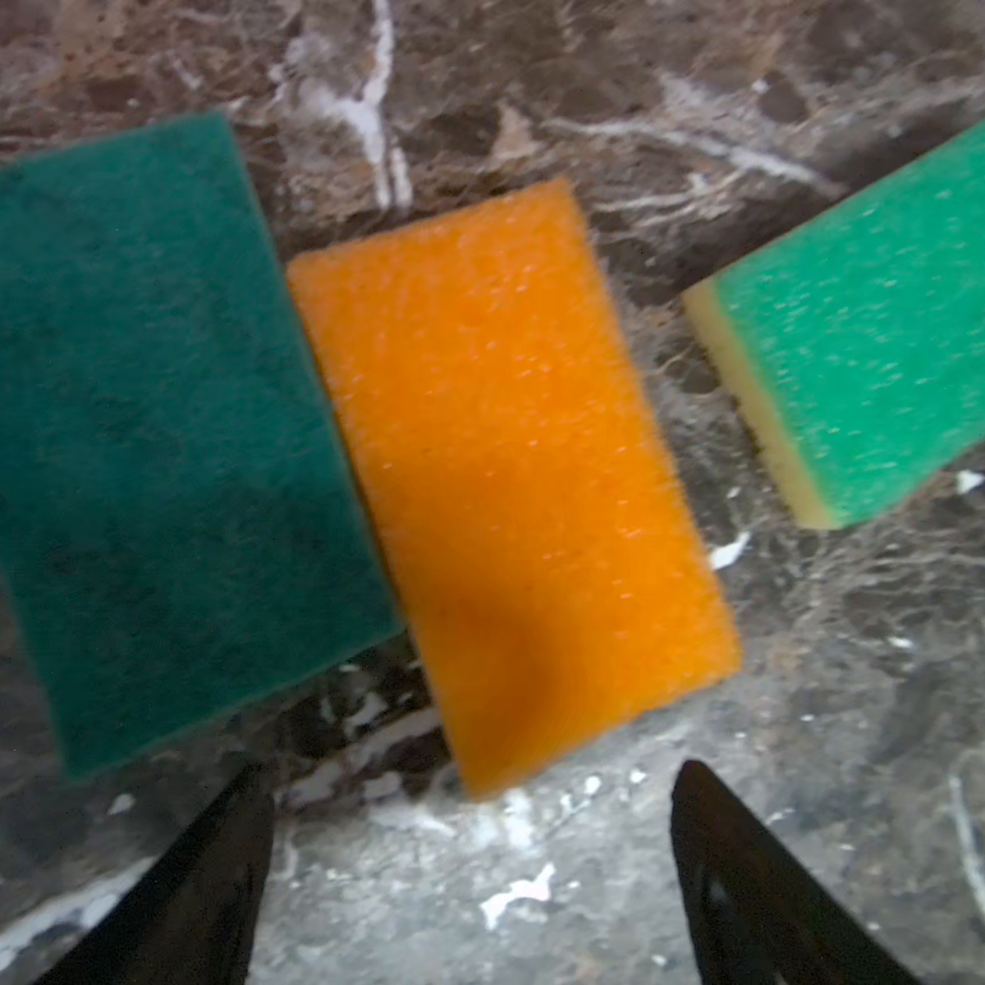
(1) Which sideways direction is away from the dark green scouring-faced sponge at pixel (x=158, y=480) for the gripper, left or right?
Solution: right
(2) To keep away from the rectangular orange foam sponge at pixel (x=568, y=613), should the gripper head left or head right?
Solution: left
